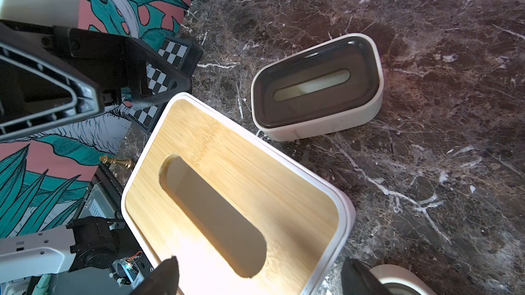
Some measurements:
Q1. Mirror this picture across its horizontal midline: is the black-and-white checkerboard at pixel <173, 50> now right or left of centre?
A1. Left

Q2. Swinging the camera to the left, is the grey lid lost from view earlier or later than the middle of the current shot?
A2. Earlier

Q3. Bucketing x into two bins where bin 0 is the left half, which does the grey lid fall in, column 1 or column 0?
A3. Column 1

